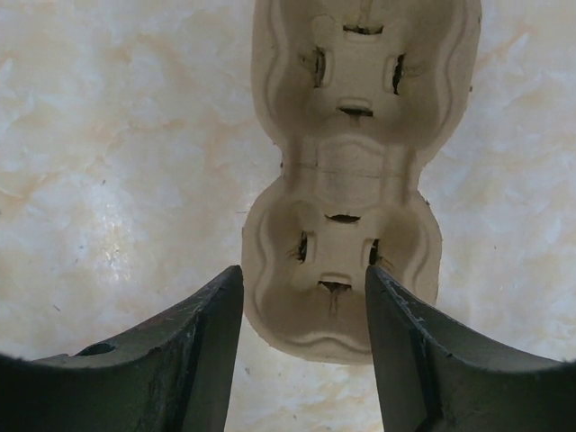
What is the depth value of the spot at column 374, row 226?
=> Roughly 23.9 centimetres
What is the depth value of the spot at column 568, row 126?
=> Roughly 25.5 centimetres
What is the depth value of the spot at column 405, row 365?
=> Roughly 8.4 centimetres
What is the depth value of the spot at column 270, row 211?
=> Roughly 21.1 centimetres
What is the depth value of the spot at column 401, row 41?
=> Roughly 21.5 centimetres
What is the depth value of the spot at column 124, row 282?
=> Roughly 30.6 centimetres
